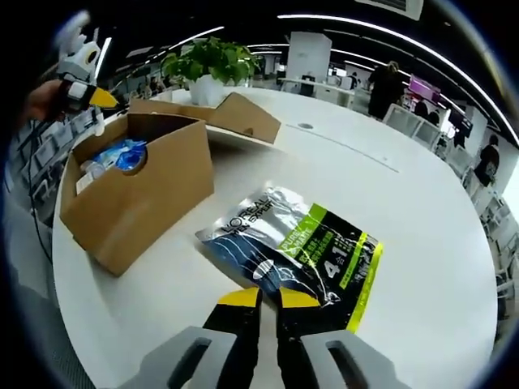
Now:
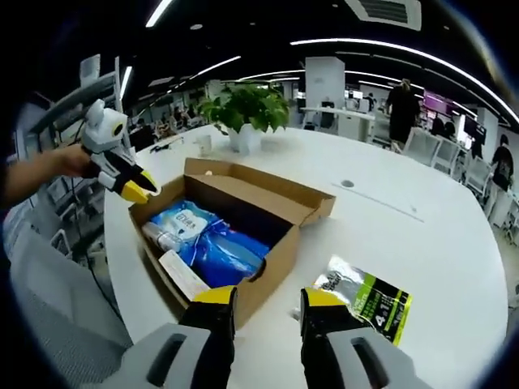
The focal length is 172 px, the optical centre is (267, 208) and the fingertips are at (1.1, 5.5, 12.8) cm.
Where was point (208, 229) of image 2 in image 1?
[128, 151]
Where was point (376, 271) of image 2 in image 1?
[328, 205]
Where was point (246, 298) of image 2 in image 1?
[121, 198]
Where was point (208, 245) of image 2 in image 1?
[118, 160]
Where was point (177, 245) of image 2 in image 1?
[97, 169]
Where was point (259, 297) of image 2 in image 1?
[155, 215]
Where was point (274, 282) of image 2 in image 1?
[182, 203]
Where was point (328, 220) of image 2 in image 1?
[270, 150]
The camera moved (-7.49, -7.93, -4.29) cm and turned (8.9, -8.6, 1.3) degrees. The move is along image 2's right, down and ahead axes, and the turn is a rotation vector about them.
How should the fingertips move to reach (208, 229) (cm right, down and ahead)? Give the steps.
Same point in image 1: (128, 151)
Lens distortion: too large to triangulate
Depth by eye: about 25.3 cm
Right of the camera: about -9.1 cm
Down from the camera: about 3.4 cm
From the fingertips = (right, down, depth) - fingertips = (-9.1, 3.4, 25.3) - (1.1, 5.5, 12.8) = (-10.2, -2.1, 12.5) cm
Is that point where the fingertips would close? no
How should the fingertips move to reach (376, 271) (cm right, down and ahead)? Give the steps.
Same point in image 1: (328, 205)
Lens distortion: too large to triangulate
Depth by eye: about 22.5 cm
Right of the camera: about 17.8 cm
Down from the camera: about 10.4 cm
From the fingertips = (right, down, depth) - fingertips = (17.8, 10.4, 22.5) - (1.1, 5.5, 12.8) = (16.7, 4.9, 9.7) cm
Is that point where the fingertips would close? no
